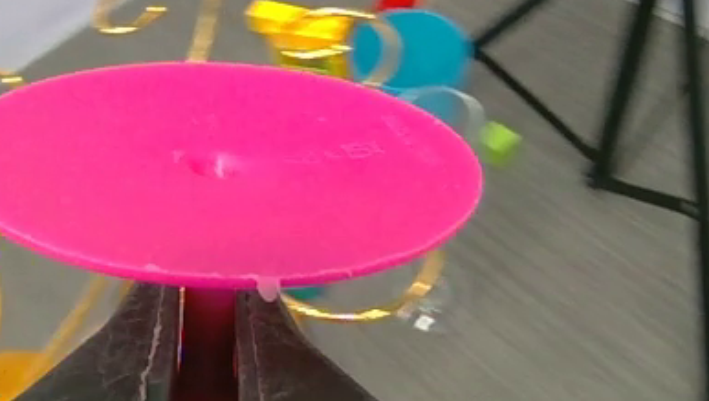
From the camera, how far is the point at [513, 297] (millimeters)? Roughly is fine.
637
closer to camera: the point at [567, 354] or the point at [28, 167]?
point at [28, 167]
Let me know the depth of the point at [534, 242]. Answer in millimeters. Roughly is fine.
665
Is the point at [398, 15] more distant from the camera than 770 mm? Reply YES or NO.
NO
